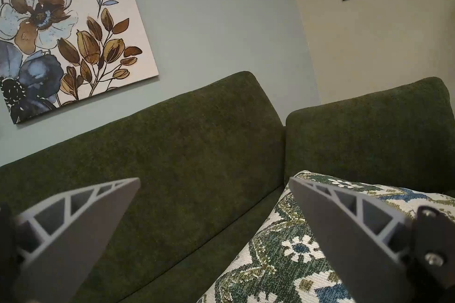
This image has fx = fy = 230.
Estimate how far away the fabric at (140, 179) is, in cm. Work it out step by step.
True size ≈ 43.5 cm
Opposite edges: (110, 123), (183, 258)
Size in the image = √((183 − 110)² + (258 − 123)²) = 153 px
Distance = focal length × true size / size in the image = 230 × 43.5 / 153 = 65.4 cm
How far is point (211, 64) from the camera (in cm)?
120.5
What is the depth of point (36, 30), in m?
0.751
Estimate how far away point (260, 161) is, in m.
0.758
